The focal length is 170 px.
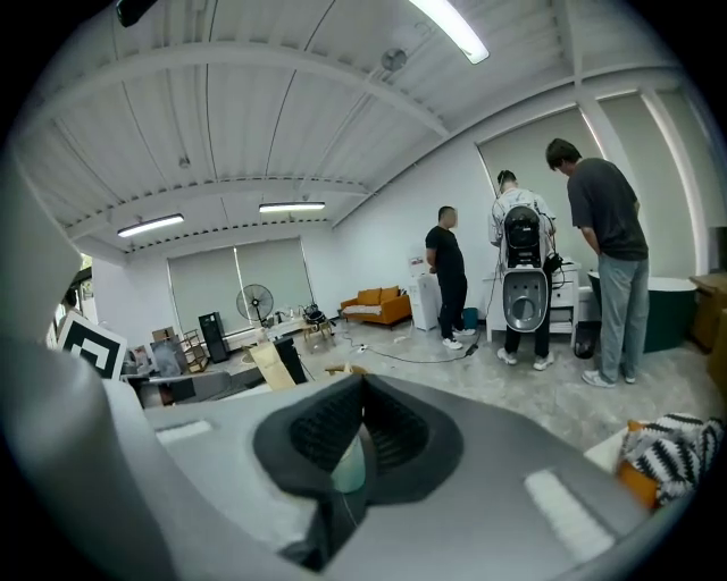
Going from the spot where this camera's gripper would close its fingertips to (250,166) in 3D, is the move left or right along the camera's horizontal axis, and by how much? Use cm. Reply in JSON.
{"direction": "left", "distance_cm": 160.9}

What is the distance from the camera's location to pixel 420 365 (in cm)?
174.7

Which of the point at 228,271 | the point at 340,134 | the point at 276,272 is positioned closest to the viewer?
the point at 340,134

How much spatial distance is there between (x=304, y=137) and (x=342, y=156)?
726 mm

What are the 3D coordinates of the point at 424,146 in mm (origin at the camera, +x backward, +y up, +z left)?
(-2155, 2238, -920)

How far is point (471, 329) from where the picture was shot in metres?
2.10

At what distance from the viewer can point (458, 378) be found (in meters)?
1.37

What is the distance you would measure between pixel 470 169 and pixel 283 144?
260.0cm

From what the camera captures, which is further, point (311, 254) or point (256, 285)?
point (311, 254)

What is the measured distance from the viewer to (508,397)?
935 mm

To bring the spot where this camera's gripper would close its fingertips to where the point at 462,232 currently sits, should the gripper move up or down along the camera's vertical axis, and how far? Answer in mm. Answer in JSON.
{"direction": "up", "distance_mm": 933}

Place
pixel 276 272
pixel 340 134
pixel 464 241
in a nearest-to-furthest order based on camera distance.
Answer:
pixel 340 134, pixel 464 241, pixel 276 272

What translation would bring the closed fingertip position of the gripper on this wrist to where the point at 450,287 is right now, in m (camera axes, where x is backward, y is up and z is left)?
(-1.781, 0.076, -0.999)

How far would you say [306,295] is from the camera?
4802 millimetres

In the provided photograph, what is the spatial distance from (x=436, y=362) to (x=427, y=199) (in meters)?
2.54

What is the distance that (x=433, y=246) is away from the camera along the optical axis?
6.132 ft

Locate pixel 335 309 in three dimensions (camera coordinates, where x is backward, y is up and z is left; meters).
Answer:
(-5.101, -0.592, 0.895)

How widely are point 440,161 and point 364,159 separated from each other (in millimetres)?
1248

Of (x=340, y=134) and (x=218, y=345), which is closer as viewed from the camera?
(x=340, y=134)

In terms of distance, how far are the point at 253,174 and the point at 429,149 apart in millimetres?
2698

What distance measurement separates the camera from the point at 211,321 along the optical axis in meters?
2.87

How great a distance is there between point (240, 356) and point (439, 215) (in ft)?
14.73

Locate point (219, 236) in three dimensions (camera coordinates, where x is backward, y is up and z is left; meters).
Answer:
(-3.432, 1.326, 3.631)

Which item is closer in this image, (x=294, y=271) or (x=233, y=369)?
(x=233, y=369)

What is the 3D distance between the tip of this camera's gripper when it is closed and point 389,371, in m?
1.91

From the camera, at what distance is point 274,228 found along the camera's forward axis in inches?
166.30

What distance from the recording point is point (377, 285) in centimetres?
414.9
